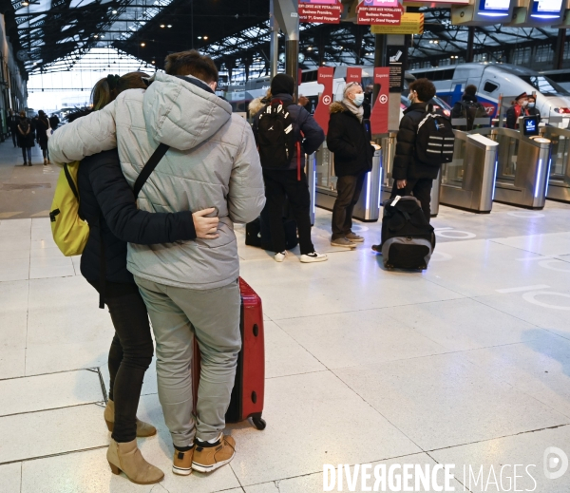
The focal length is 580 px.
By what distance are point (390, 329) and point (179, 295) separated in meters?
2.04

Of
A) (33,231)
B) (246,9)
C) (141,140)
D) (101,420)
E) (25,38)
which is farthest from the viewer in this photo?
(25,38)

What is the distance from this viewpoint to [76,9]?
78.5 feet

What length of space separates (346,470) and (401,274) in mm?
2906

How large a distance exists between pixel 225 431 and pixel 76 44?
42.2m

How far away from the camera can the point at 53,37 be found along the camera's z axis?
33.3 metres

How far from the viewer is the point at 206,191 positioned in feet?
6.23

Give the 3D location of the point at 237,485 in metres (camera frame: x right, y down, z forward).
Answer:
(-0.18, 0.87, 2.10)

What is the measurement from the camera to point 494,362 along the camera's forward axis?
318 centimetres

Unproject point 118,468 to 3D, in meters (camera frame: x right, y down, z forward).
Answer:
(-0.62, 0.83, 2.15)

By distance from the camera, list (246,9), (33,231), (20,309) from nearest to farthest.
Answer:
1. (20,309)
2. (33,231)
3. (246,9)

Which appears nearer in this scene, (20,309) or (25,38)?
(20,309)

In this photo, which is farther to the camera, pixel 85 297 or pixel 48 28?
pixel 48 28

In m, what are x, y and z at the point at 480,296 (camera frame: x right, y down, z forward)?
(1.47, 0.38, 4.32)

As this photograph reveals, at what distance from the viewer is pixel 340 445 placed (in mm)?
2355

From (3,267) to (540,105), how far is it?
20151 millimetres

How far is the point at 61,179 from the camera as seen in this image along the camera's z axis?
2.03 metres

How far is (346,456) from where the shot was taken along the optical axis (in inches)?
89.9

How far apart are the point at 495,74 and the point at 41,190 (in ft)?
58.6

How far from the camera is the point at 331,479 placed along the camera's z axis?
2150mm

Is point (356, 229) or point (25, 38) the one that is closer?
point (356, 229)

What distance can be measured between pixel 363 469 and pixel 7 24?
32.5 meters

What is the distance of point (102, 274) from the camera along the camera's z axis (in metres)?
2.01
